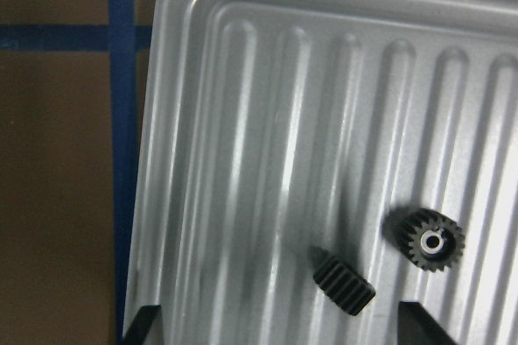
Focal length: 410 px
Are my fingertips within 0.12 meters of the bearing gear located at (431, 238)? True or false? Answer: True
